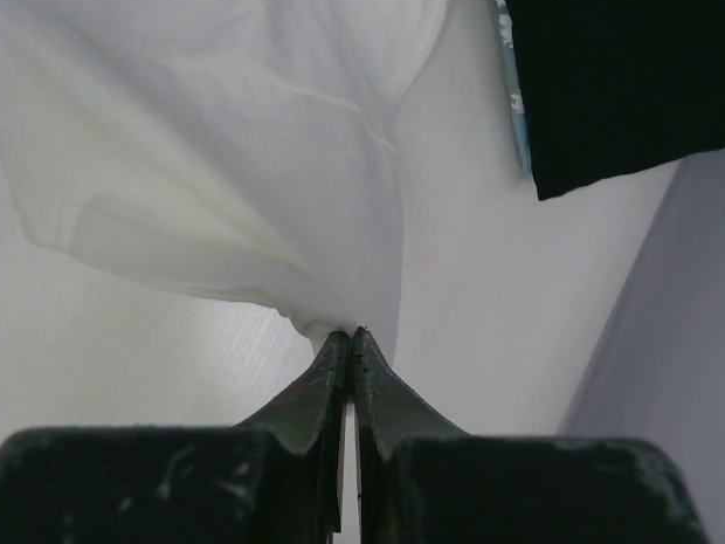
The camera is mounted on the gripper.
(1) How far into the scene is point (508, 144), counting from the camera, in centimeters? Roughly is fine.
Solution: 37
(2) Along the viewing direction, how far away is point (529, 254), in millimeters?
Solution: 398
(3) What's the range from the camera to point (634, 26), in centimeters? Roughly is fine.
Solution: 33
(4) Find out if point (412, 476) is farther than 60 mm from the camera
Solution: No
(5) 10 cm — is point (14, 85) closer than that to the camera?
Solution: No
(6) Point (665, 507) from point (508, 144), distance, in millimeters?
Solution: 377
